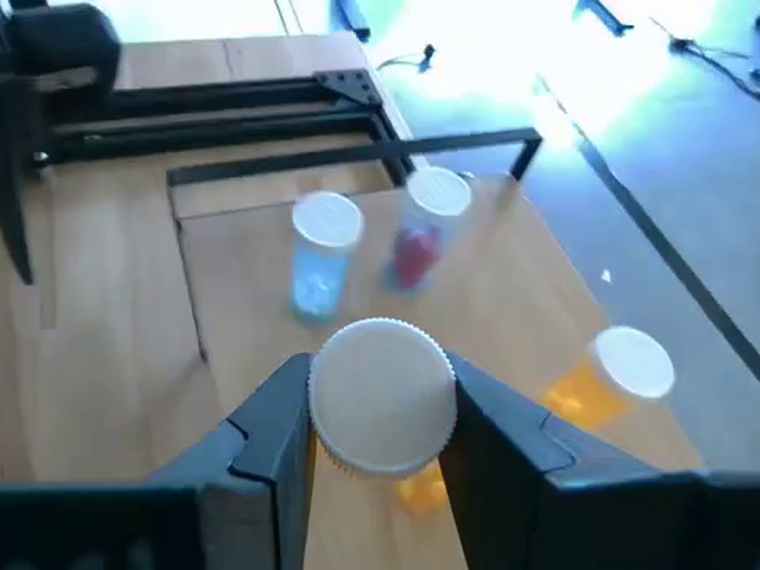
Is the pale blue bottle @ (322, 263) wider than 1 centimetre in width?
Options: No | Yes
Yes
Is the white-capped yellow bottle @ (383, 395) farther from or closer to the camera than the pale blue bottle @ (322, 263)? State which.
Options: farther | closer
closer
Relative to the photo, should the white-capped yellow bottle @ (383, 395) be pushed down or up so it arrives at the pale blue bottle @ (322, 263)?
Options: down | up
up
